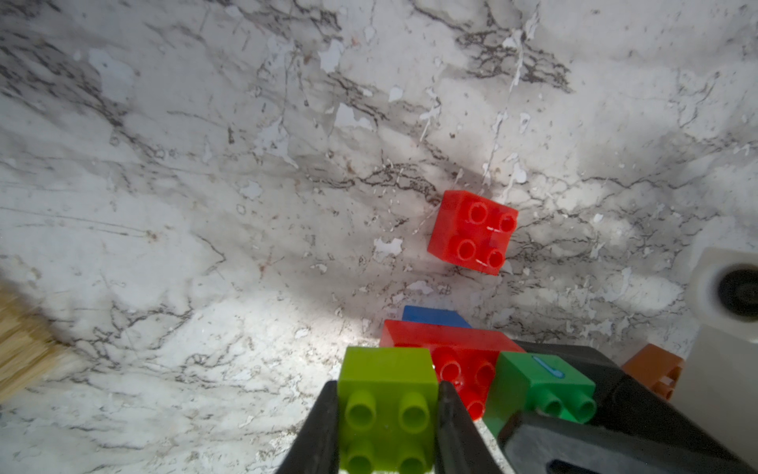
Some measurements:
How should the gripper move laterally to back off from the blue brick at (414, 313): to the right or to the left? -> left
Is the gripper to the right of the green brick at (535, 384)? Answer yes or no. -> No.
